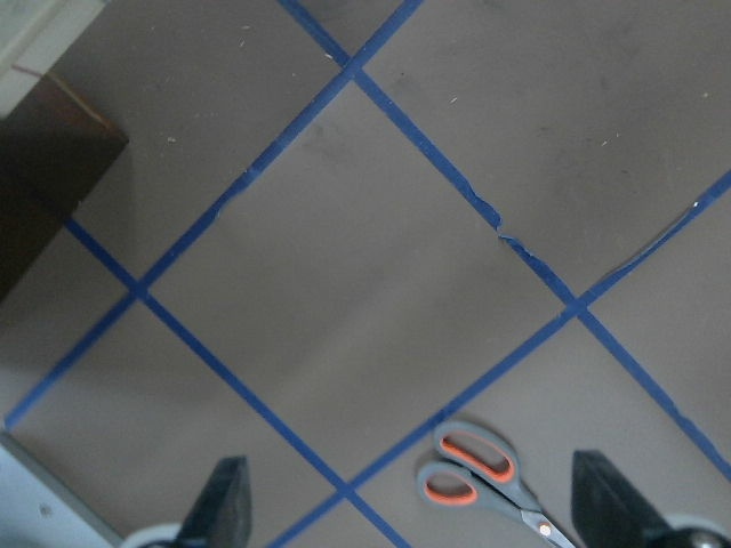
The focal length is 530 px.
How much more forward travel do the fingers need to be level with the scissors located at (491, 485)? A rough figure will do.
The scissors located at (491, 485) is 26 cm ahead.
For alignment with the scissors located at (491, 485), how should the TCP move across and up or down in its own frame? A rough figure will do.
It's 9 cm to the right and 14 cm down.
